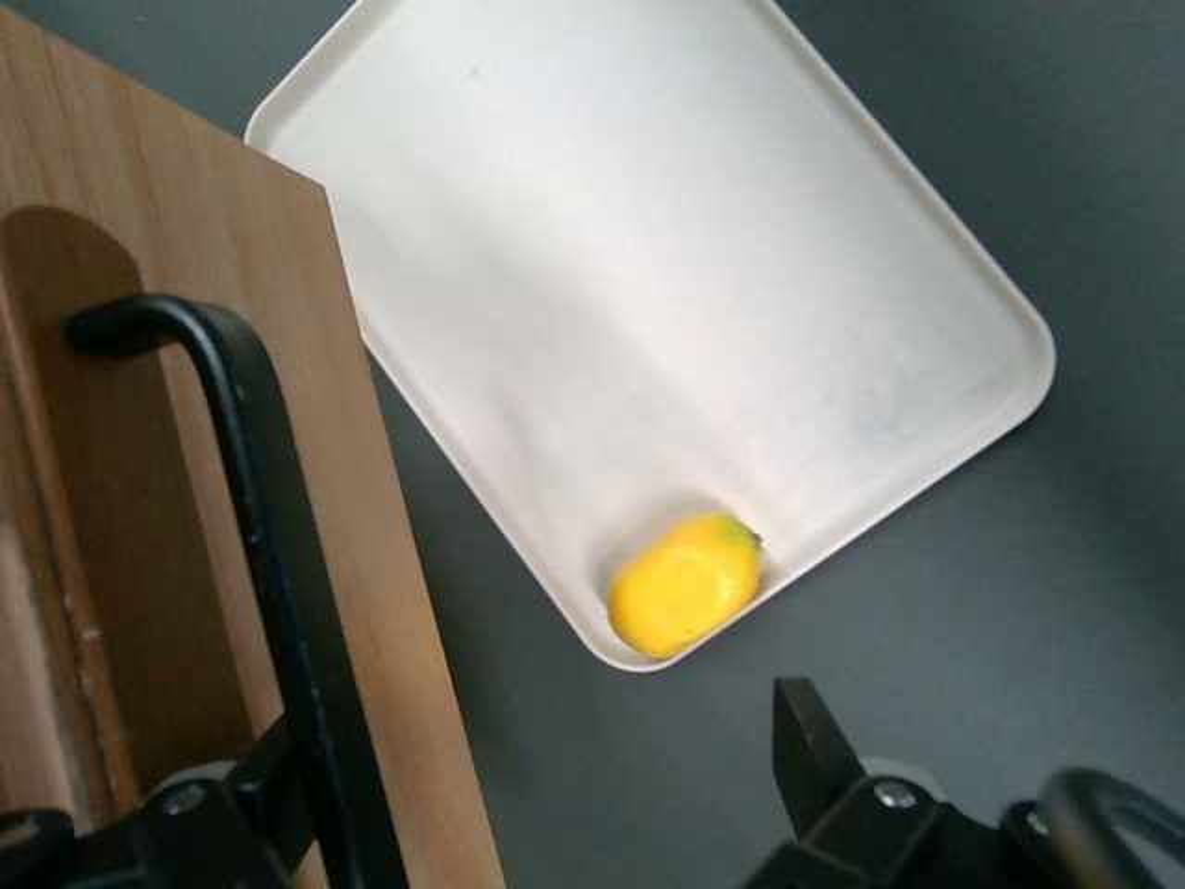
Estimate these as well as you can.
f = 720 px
The real-world width of the small yellow fruit is close to 0.05m.
Lengthwise, the small yellow fruit comes in at around 0.08m.
